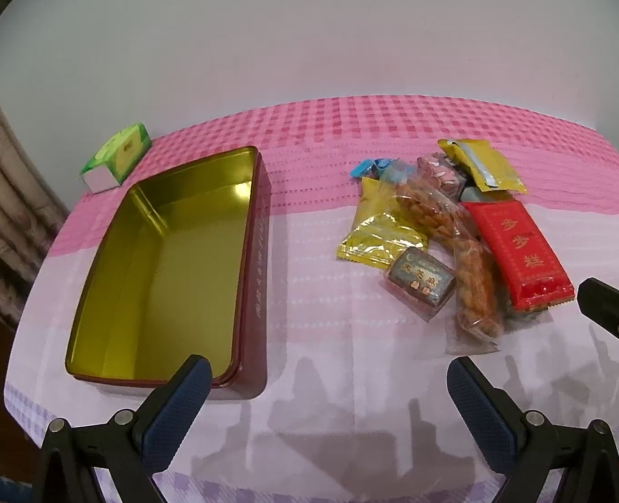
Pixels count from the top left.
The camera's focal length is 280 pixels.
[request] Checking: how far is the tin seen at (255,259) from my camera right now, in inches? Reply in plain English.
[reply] From the viewpoint of this photo, the tin seen at (255,259) is 8 in away.
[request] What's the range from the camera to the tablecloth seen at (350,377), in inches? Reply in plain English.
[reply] The camera sees the tablecloth seen at (350,377) at a depth of 7 in.
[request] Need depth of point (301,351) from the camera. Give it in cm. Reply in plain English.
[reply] Measured from the camera, point (301,351) is 19 cm away.
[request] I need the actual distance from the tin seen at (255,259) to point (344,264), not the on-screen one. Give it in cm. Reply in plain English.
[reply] A straight line from the tin seen at (255,259) to point (344,264) would be 7 cm long.
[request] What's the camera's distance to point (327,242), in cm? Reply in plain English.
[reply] The distance between the lens and point (327,242) is 25 cm.
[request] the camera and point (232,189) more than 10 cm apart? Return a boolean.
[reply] True
